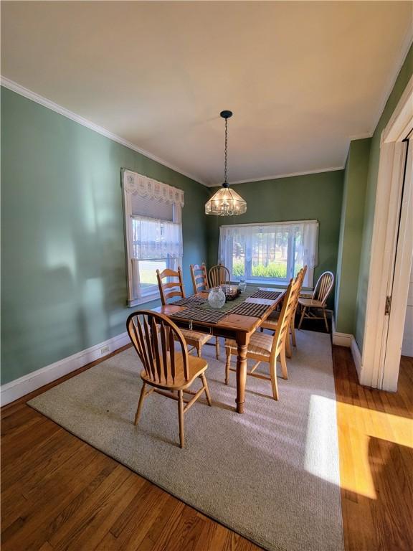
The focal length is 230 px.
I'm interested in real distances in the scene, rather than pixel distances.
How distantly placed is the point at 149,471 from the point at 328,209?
162 inches

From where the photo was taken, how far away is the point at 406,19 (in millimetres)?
1281

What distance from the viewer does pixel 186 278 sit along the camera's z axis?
4.23 meters

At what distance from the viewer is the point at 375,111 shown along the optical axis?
84.9 inches

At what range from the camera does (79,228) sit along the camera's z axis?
93.7 inches

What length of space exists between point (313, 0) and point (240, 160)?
7.36 feet

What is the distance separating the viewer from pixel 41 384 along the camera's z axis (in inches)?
83.6

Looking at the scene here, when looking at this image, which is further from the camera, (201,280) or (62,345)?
(201,280)

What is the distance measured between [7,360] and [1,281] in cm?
66

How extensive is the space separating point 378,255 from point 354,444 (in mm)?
1477

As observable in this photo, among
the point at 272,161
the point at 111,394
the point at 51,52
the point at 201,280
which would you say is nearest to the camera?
the point at 51,52

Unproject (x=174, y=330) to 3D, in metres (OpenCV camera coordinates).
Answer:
(-0.18, 0.31, 1.26)

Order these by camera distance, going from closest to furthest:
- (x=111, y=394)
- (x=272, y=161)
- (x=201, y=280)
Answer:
(x=111, y=394), (x=272, y=161), (x=201, y=280)

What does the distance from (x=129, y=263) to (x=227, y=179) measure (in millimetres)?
2632

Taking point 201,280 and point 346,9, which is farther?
point 201,280

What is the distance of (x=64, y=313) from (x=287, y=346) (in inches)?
95.8

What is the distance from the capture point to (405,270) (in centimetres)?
184

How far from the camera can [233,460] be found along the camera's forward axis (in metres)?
1.40

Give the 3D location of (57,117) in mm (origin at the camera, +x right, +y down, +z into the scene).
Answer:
(-1408, -1497, 2139)

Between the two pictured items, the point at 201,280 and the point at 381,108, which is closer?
the point at 381,108

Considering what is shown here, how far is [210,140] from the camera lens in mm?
2762

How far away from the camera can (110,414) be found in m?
1.78

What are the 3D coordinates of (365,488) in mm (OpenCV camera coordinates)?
(864, 1157, 1229)
